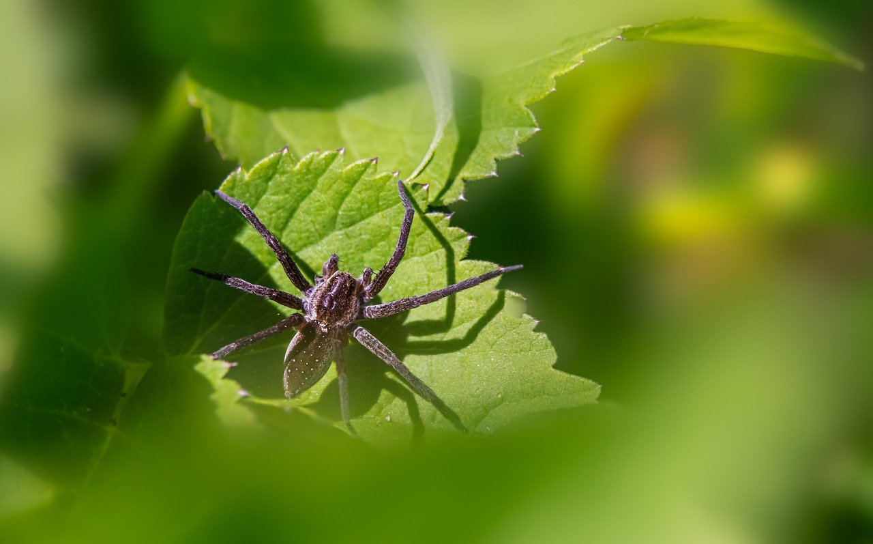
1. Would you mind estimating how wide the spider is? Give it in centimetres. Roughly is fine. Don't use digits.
Three centimetres.
